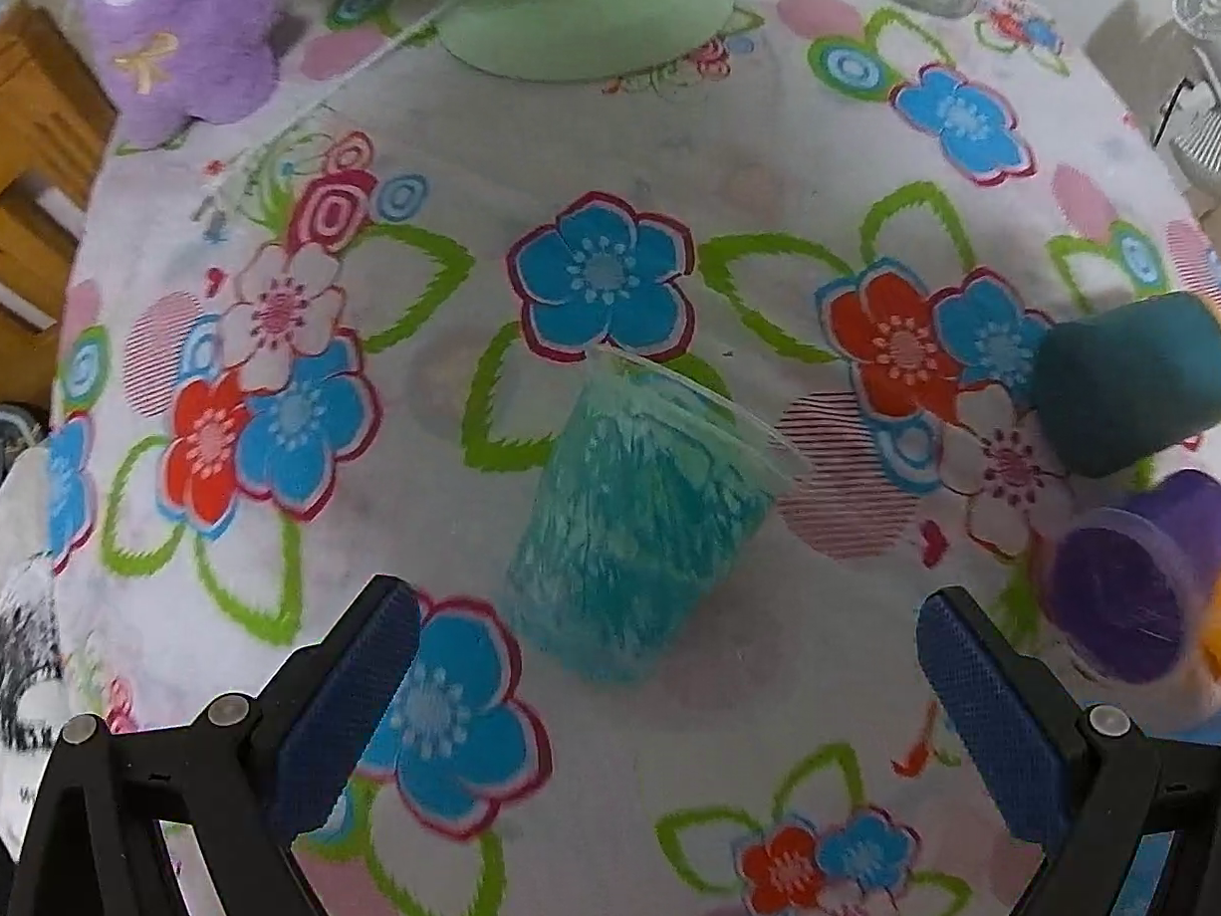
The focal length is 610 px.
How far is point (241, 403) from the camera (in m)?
0.22
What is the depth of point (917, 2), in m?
0.31
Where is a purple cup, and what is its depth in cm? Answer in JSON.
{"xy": [1131, 577], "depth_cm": 17.1}
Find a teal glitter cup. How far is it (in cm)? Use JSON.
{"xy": [660, 475], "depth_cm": 15.1}
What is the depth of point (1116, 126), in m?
0.30
